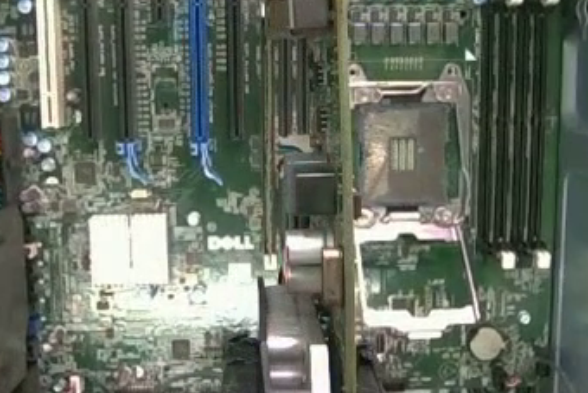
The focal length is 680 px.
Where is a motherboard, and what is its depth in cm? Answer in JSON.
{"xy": [142, 248], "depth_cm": 38.9}
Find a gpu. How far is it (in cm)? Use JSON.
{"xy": [308, 6], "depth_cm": 12.2}
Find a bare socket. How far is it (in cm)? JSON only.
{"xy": [412, 134], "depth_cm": 38.9}
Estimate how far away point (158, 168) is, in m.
0.390
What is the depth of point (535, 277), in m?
0.401
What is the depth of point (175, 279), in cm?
39.7
